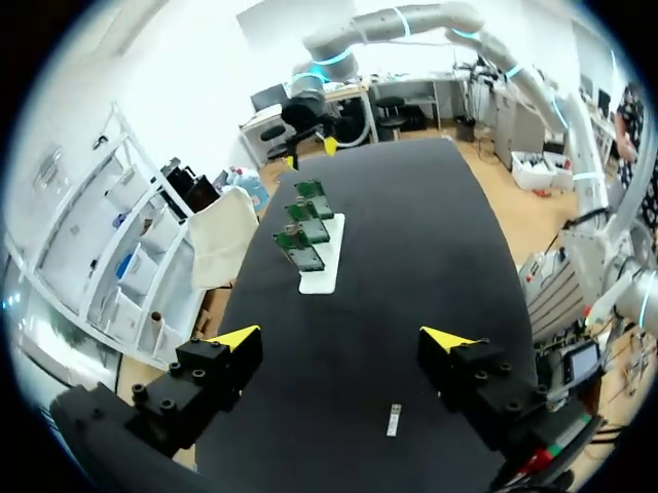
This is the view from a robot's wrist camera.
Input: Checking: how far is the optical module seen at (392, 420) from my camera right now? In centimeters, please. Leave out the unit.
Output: 25.0
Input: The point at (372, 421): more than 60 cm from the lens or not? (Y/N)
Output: N
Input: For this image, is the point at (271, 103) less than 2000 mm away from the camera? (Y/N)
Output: N
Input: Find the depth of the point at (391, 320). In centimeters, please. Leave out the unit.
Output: 36.6
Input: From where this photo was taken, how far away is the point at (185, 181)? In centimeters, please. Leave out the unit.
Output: 150.9
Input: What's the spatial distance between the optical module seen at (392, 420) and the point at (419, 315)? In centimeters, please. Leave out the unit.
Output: 19.0
